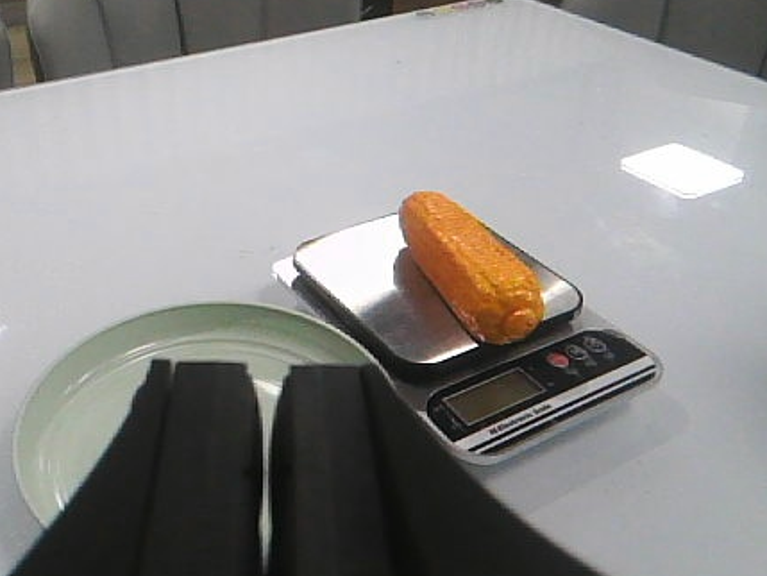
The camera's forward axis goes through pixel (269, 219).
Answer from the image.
**Estimate the offset from the camera to the corn in inches, expressed along x forward, y left, z up.**
18.5, -4.6, -1.4

